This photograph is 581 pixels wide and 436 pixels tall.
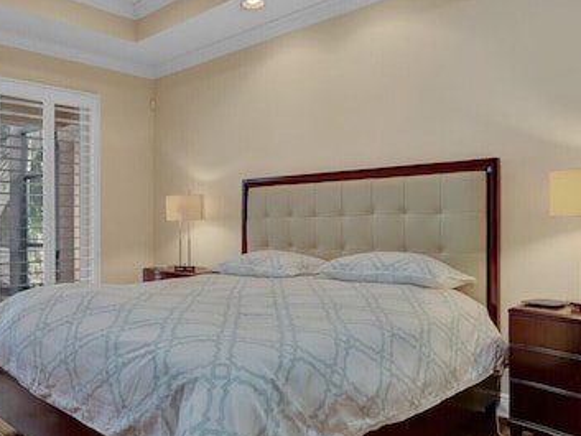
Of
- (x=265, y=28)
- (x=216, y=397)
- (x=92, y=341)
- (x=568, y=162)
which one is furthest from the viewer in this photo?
(x=265, y=28)

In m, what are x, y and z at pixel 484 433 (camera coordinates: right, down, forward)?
(0.98, 1.10, 2.90)

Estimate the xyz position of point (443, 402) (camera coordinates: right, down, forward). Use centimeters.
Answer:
(66, 80, 245)

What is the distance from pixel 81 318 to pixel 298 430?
1.02 meters

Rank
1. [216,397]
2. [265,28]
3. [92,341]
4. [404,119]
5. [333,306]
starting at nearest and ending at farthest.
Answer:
[216,397]
[92,341]
[333,306]
[404,119]
[265,28]

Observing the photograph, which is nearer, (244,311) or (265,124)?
(244,311)

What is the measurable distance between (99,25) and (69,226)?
1.74 metres

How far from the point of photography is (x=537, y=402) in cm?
259

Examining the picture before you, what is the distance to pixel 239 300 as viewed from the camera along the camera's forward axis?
2510 millimetres

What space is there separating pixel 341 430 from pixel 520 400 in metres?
1.23

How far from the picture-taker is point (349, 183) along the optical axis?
3.67m

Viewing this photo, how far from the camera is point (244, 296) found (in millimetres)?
2612

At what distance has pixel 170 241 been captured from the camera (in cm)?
512

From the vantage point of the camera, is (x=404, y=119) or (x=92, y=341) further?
(x=404, y=119)

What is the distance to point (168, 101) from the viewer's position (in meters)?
5.09

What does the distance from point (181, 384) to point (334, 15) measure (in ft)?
10.0

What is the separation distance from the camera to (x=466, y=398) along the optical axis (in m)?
2.66

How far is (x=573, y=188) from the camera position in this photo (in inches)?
97.9

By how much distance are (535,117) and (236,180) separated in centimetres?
237

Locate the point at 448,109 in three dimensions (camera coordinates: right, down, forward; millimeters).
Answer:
(952, -668, 3319)

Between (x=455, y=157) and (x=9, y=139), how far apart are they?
11.0 ft

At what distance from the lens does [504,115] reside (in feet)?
10.2

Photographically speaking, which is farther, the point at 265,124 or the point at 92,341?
the point at 265,124
